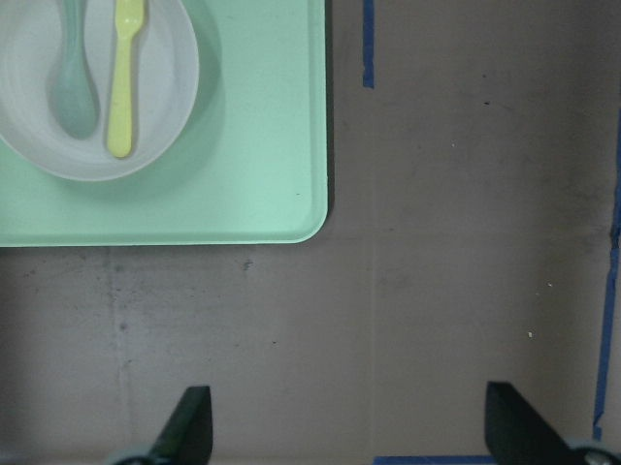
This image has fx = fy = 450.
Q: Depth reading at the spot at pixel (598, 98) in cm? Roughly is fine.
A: about 41 centimetres
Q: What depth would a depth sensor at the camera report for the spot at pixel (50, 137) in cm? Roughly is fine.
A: about 41 centimetres
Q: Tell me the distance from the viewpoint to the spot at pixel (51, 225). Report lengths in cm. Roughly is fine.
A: about 42 centimetres
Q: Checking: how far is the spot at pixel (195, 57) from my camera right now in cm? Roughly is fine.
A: about 38 centimetres
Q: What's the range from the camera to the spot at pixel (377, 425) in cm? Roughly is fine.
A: about 46 centimetres
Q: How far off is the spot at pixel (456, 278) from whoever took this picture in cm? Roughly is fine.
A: about 43 centimetres
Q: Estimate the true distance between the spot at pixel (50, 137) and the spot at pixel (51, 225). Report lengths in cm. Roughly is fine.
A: about 8 centimetres
